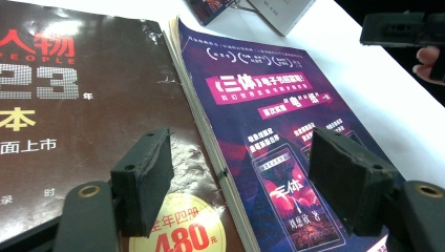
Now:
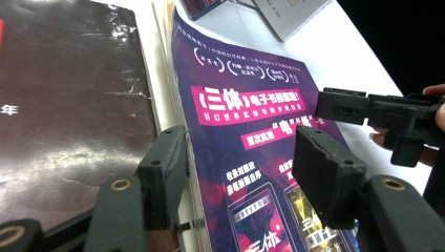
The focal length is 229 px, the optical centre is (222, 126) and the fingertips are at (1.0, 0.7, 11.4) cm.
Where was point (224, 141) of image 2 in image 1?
[242, 114]
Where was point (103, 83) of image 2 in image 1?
[145, 75]
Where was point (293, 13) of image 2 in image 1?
[288, 9]
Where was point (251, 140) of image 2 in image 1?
[267, 112]
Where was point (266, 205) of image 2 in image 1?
[286, 160]
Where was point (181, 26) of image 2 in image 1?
[191, 36]
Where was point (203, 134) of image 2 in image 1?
[221, 111]
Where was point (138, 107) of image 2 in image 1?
[173, 91]
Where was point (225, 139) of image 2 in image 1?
[243, 112]
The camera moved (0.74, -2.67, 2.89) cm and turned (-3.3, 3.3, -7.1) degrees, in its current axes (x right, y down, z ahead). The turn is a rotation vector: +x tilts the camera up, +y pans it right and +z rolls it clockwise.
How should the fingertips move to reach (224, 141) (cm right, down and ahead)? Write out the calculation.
Match in image 1: (242, 114)
Lens distortion: small
Corrected for the turn = (242, 114) rotated by (3.3, -3.3, 7.1) degrees = (231, 103)
Disparity in y = 103 - 141 = -38 px
Pixels from centre = 103 - 126 = -23 px
Depth = (focal length * move down - pixels from centre * move ahead) / disparity = (229 * (-2.67) - (-23) * 2.89) / (-38) = (-611.43 - (-66.47)) / (-38) = -544.96 / (-38) = 14.3 cm
Right of the camera = (x - centre x) * depth / focal length = (224 - 222) * 14.3 / 229 = 0.1 cm
Down from the camera = (y - centre y) * depth / focal length = (141 - 126) * 14.3 / 229 = 0.9 cm
From the fingertips = (right, down, depth) - fingertips = (0.1, 0.9, 14.3) - (1.0, 0.7, 11.4) = (-0.9, 0.2, 2.9) cm
Is that point where the fingertips would close? no
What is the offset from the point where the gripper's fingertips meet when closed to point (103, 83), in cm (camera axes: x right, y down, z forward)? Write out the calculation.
Match in image 1: (145, 75)
Lens distortion: small
Corrected for the turn = (145, 75) rotated by (3.3, -3.3, 7.1) degrees = (137, 49)
Disparity in x = 137 - 103 = 34 px
Pixels from centre = 137 - 222 = -85 px
Depth = (focal length * move right - pixels from centre * move ahead) / disparity = (229 * 0.74 - (-85) * 2.89) / 34 = (169.46 - (-245.65)) / 34 = 415.11 / 34 = 12.2 cm
Right of the camera = (x - centre x) * depth / focal length = (103 - 222) * 12.2 / 229 = -6.3 cm
Down from the camera = (y - centre y) * depth / focal length = (83 - 126) * 12.2 / 229 = -2.3 cm
From the fingertips = (right, down, depth) - fingertips = (-6.3, -2.3, 12.2) - (1.0, 0.7, 11.4) = (-7.3, -3.0, 0.8) cm
Is that point where the fingertips would close? no
